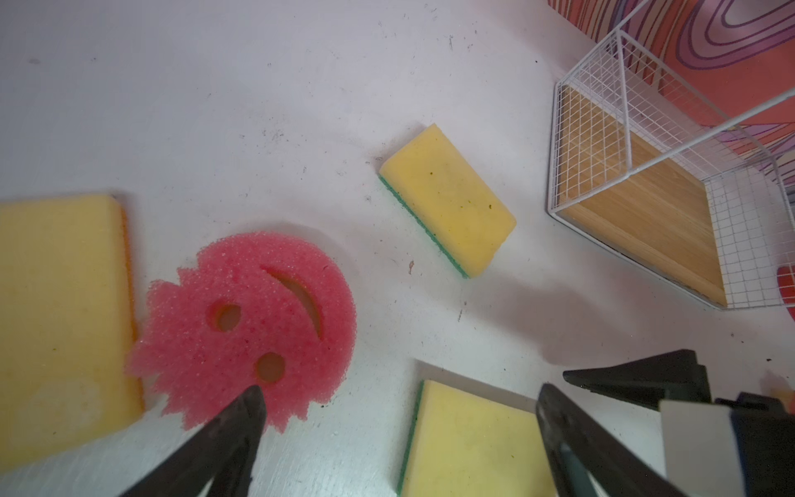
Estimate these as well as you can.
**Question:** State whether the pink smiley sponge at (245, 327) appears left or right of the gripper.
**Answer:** Left

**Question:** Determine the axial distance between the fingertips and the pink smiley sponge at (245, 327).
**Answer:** About 47 mm

